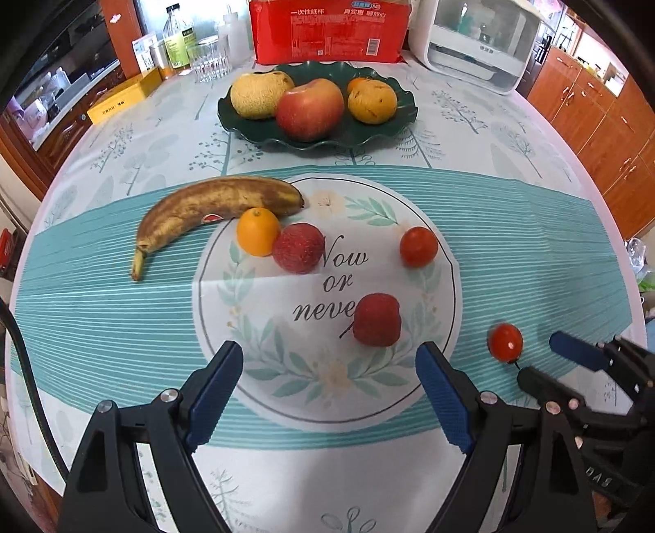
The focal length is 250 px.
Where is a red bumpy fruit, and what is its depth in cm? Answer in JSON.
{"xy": [297, 253], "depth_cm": 15.3}
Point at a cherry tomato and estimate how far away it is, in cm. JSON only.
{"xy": [418, 247], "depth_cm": 16.5}
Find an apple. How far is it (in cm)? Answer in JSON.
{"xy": [309, 108], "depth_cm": 18.5}
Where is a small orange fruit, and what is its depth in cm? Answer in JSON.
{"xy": [257, 231], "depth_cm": 15.6}
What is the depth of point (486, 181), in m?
0.225
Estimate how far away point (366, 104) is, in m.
0.211
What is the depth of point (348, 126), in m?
0.237
